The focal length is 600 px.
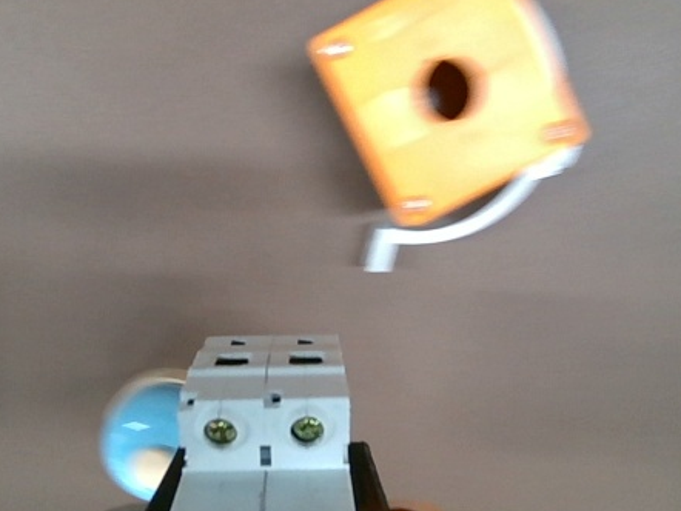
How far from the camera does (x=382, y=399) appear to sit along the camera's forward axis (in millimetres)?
304

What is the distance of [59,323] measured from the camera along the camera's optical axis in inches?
11.55

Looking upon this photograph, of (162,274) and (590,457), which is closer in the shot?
(162,274)

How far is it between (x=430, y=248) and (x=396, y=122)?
0.288 ft

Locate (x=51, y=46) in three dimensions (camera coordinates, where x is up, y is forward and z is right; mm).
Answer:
(96, 267, -133)

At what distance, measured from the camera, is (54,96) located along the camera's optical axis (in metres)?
0.271

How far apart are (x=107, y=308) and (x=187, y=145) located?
91 millimetres

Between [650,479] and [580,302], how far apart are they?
106mm

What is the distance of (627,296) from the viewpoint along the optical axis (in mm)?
295

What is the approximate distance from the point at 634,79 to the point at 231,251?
0.202 meters

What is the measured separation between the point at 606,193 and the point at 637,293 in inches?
2.06

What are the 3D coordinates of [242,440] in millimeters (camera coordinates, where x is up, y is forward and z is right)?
(-39, 126, -21)

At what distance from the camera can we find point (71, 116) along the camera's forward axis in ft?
0.897

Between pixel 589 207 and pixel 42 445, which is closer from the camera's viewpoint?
pixel 589 207

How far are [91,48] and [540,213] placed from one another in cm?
22.2

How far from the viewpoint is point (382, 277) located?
0.291 m

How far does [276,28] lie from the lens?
0.267 m

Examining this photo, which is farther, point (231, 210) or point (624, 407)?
point (624, 407)

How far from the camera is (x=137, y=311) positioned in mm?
293

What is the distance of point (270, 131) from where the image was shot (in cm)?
27.6

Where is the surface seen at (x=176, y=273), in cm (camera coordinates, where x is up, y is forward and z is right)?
(-0.9, 28.9, -8.1)
